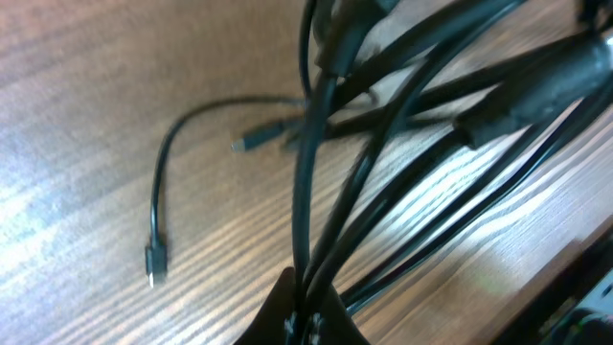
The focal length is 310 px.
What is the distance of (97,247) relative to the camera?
0.161m

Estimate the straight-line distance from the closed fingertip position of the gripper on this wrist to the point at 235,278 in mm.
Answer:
105

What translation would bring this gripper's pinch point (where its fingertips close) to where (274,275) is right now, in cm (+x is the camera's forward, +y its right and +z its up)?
(10.0, -2.0, -3.0)

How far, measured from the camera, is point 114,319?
0.167 metres

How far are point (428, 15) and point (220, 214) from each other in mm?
190

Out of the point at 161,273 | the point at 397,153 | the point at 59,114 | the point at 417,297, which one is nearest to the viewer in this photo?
the point at 59,114

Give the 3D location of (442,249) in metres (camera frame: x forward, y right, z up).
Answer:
(0.239, 0.104, -0.059)

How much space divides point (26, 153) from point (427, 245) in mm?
250

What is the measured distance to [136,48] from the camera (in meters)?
0.157

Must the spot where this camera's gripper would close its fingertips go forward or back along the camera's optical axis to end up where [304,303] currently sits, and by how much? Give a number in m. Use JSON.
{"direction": "back", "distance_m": 0.019}

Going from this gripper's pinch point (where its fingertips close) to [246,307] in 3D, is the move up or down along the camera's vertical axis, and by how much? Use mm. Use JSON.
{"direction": "down", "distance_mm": 49}

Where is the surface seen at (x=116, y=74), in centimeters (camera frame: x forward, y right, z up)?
(15.6, -9.6, 5.0)

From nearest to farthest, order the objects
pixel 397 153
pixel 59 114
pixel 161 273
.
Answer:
pixel 59 114
pixel 161 273
pixel 397 153

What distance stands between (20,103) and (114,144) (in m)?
0.042

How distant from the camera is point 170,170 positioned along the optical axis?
0.554ft

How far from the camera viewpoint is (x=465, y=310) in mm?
255

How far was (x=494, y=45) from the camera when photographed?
235 mm

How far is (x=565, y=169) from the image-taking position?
0.277 m

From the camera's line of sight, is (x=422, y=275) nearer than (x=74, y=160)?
No

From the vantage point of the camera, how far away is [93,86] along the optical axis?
0.153 metres

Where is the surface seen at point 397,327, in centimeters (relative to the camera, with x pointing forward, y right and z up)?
(23.3, 6.8, -11.6)

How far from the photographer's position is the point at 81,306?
16.1 centimetres

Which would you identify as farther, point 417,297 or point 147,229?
point 417,297

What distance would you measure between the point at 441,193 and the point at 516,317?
5.96 inches

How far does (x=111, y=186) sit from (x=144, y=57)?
69 mm

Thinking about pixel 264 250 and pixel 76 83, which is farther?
pixel 264 250
